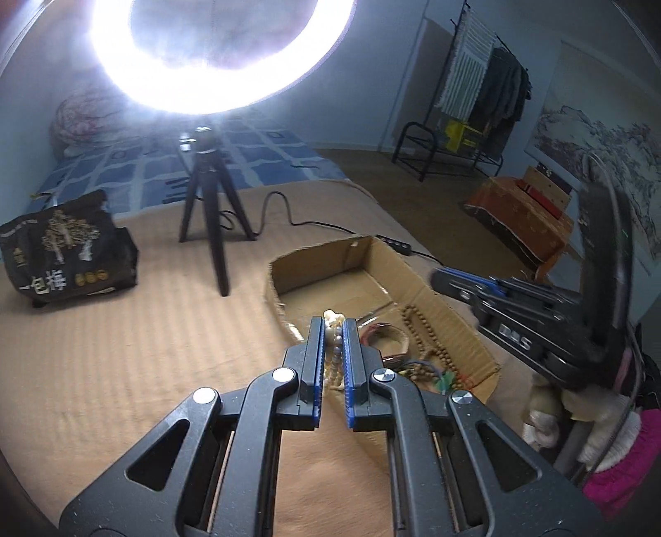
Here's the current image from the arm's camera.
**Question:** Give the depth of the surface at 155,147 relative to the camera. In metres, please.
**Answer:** ~0.625 metres.

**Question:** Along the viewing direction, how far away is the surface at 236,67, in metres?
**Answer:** ~0.177 metres.

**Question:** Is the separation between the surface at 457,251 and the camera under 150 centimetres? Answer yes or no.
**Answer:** Yes.

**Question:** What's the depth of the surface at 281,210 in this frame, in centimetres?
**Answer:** ~46.6 centimetres.

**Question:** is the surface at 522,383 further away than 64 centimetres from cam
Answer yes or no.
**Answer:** No.

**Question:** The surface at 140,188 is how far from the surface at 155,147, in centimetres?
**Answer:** ~29.9 centimetres.

